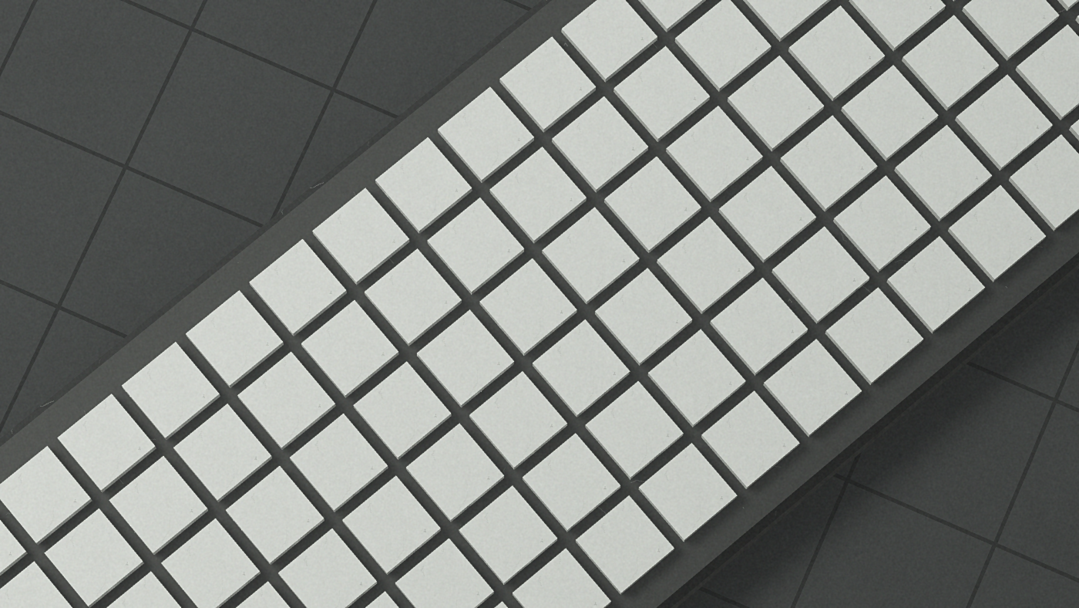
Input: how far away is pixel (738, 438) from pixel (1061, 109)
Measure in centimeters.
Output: 11.0 centimeters
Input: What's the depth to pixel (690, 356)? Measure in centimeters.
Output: 92.6 centimeters
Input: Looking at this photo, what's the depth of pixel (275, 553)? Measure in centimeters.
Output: 91.6 centimeters
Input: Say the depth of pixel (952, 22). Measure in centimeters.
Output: 94.3 centimeters
